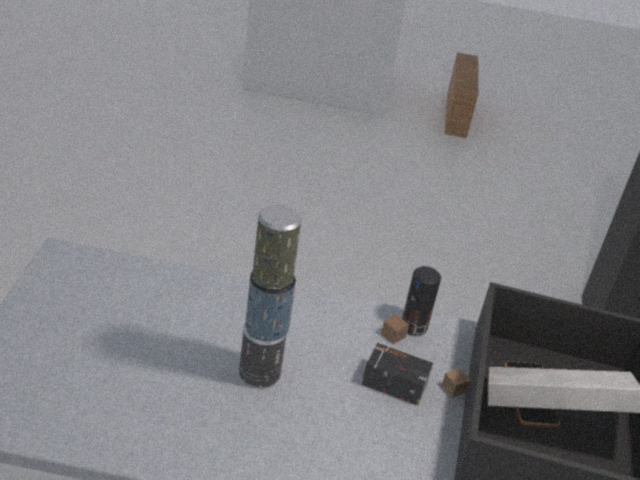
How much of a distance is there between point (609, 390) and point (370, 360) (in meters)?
0.40

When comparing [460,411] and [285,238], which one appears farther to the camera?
[460,411]

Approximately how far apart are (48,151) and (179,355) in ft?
7.57

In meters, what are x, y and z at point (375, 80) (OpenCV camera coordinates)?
(0.265, -0.761, 4.121)

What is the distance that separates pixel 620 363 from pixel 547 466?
0.43 metres

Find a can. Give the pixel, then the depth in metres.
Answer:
[269,311], 1.382 metres

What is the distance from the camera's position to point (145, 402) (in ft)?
4.69

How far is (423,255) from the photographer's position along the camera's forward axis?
333.1 centimetres

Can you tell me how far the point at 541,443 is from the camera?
1.47 metres

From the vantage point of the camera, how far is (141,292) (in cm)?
164.8

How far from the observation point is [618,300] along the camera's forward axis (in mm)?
2904

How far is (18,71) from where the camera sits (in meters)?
4.11

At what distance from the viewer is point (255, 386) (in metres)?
1.48

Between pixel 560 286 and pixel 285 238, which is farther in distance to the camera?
pixel 560 286

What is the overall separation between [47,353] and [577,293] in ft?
7.49

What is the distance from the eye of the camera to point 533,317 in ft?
5.34

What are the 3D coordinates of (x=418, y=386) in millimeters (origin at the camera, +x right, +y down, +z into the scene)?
(168, 250, 1477)

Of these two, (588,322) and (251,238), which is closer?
(588,322)
